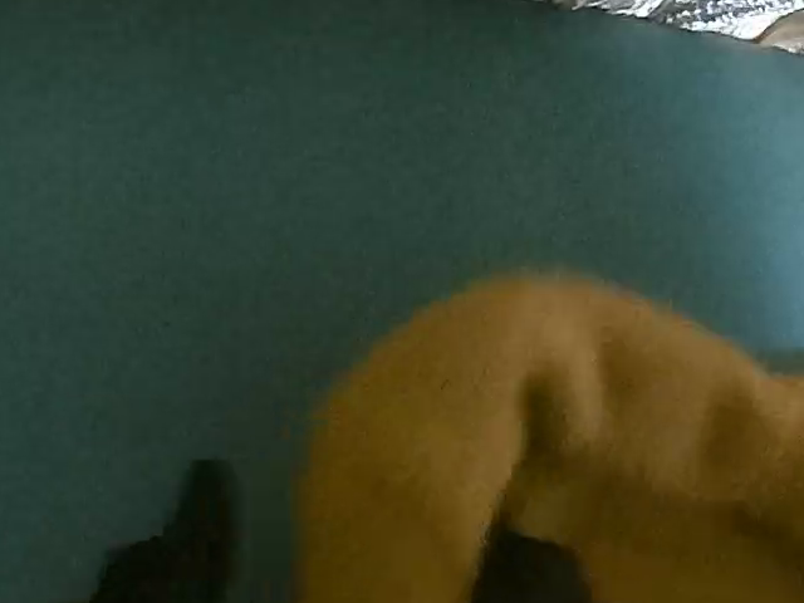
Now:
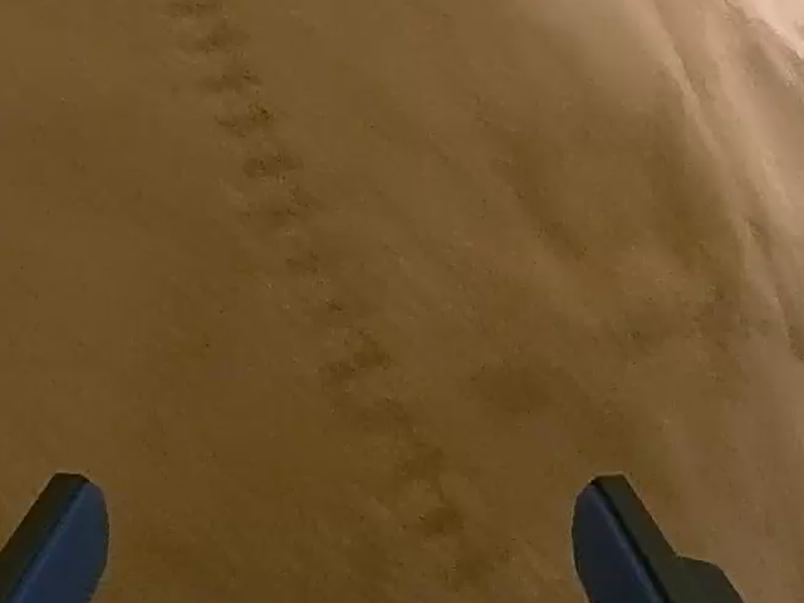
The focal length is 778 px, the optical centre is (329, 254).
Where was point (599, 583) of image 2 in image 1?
on the gripper
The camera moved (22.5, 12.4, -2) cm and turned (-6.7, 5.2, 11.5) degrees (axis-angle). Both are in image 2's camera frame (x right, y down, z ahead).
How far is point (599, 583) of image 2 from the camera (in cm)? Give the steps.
Match in image 1: it moves with the camera, so can't triangulate
Depth ≈ 9.7 cm
